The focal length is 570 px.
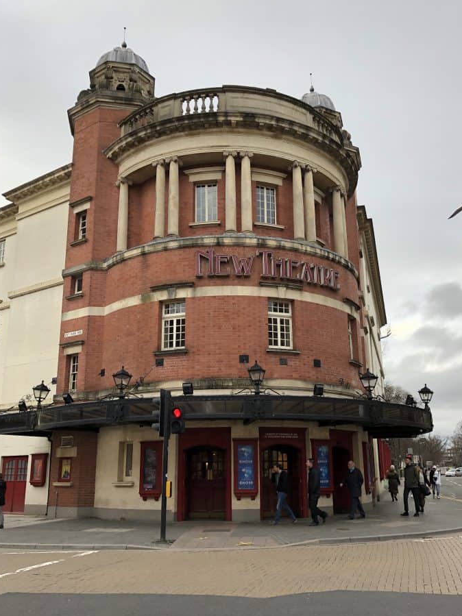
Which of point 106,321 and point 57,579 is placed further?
point 106,321

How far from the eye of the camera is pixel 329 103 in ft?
103

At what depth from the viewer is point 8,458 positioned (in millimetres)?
24841

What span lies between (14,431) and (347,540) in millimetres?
13126

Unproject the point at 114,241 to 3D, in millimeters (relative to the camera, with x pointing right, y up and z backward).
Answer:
(-4807, 2733, -23410)

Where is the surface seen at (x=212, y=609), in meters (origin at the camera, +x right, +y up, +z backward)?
(-0.23, -3.85, -7.11)

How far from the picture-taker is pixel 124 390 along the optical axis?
1935 cm

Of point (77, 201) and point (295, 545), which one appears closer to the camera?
point (295, 545)

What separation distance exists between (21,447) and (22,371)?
132 inches

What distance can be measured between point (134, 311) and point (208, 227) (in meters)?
4.19

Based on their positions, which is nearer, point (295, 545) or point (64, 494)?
point (295, 545)

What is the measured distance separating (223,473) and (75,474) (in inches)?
237

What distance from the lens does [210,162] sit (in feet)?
72.8

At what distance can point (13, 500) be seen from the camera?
77.6ft

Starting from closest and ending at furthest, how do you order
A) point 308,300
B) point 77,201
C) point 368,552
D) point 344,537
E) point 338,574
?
point 338,574 → point 368,552 → point 344,537 → point 308,300 → point 77,201

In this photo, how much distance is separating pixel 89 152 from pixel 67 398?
35.8 feet

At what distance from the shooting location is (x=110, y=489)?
20.1 meters

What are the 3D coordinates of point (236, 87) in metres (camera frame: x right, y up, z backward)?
(0.20, 8.49, -22.01)

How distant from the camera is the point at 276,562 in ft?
35.6

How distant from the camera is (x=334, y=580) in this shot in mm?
8811

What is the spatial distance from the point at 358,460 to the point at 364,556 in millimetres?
10695

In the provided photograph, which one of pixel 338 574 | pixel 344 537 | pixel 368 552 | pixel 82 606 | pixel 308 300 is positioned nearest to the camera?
pixel 82 606

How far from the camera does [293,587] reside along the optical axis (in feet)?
27.5
